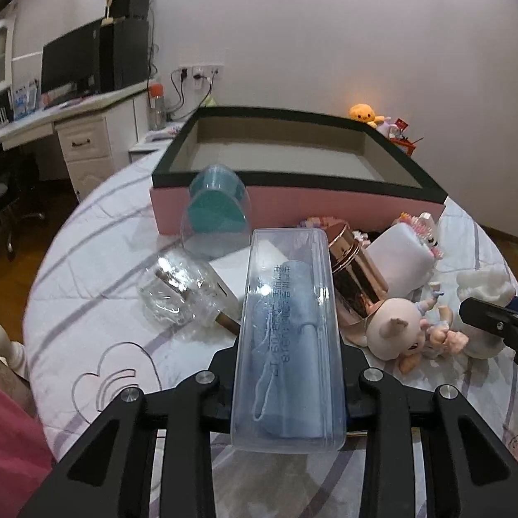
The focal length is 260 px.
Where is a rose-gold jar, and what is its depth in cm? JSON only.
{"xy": [361, 287], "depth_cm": 14.7}
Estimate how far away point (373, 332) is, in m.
0.142
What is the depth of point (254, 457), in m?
0.100
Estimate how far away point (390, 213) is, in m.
0.225
